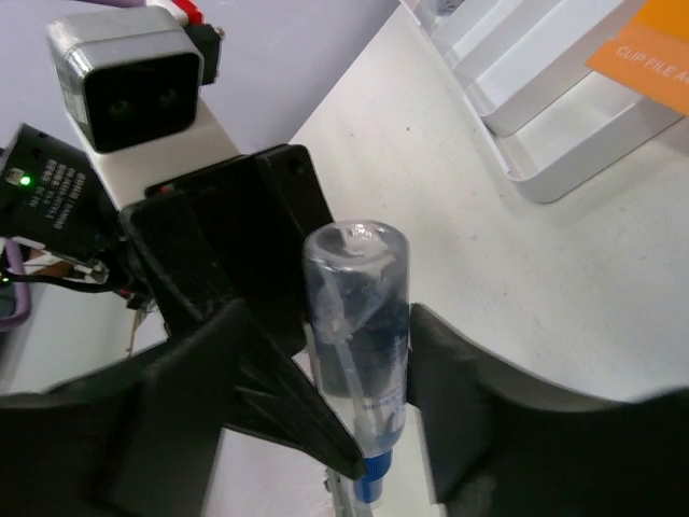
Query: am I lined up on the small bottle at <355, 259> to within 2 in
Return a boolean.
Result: true
